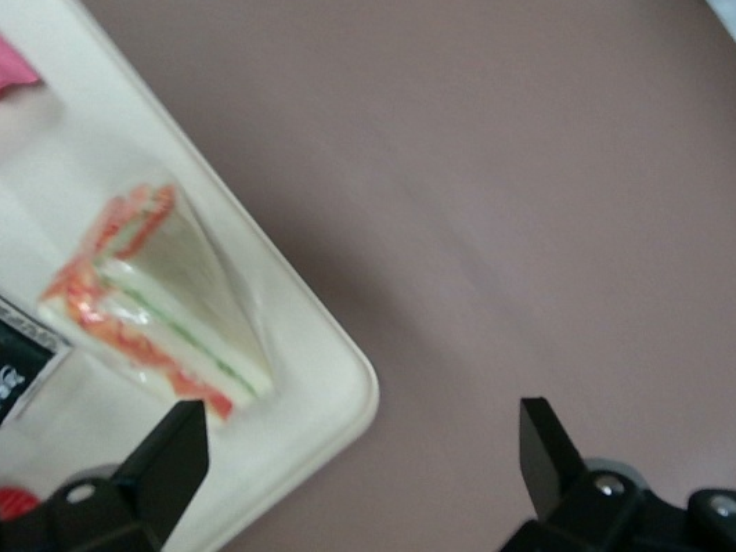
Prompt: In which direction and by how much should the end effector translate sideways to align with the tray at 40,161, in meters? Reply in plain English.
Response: To be in line with the tray at 40,161, the fingertips should slide 0.209 m to the left.

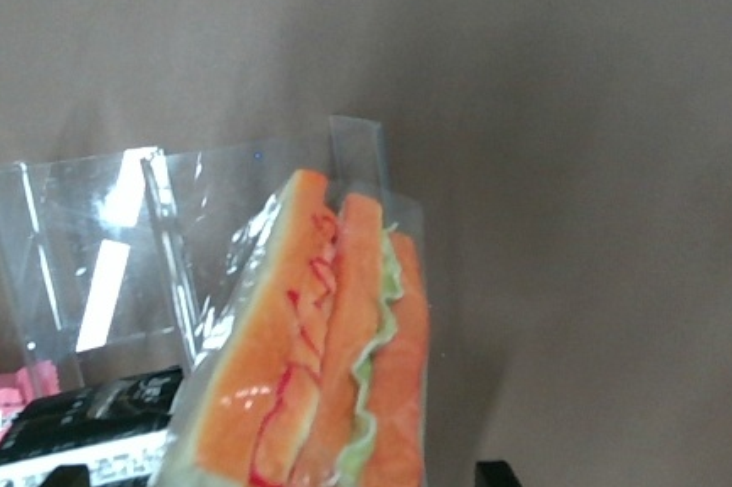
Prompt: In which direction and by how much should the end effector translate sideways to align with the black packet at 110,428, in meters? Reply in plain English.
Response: To be in line with the black packet at 110,428, the fingertips should slide 0.071 m to the left.

